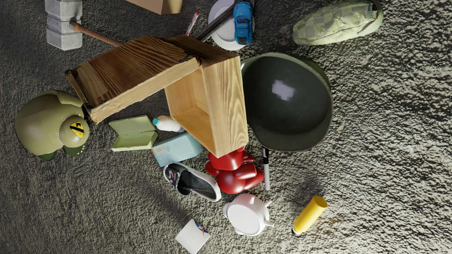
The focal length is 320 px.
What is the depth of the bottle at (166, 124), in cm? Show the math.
Edge pixels: (152, 122), (181, 126)
Physical span ≈ 8.8 cm
Span in the image = √((181 - 152)² + (126 - 122)²) = 29 px
Distance = focal length × physical span / span in the image = 320 × 8.8 / 29 = 97.1 cm
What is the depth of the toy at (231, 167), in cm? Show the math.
Edge pixels: (209, 152), (234, 194)
Physical span ≈ 14.1 cm
Span in the image = √((234 - 209)² + (194 - 152)²) = 49 px
Distance = focal length × physical span / span in the image = 320 × 14.1 / 49 = 92.1 cm
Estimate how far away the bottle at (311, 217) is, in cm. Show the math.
Edge pixels: (323, 198), (293, 234)
Physical span ≈ 13.2 cm
Span in the image = √((323 - 293)² + (234 - 198)²) = 47 px
Distance = focal length × physical span / span in the image = 320 × 13.2 / 47 = 89.9 cm
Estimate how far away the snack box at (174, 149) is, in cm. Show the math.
Edge pixels: (155, 158), (198, 141)
Physical span ≈ 15.0 cm
Span in the image = √((198 - 155)² + (158 - 141)²) = 46 px
Distance = focal length × physical span / span in the image = 320 × 15.0 / 46 = 104.3 cm
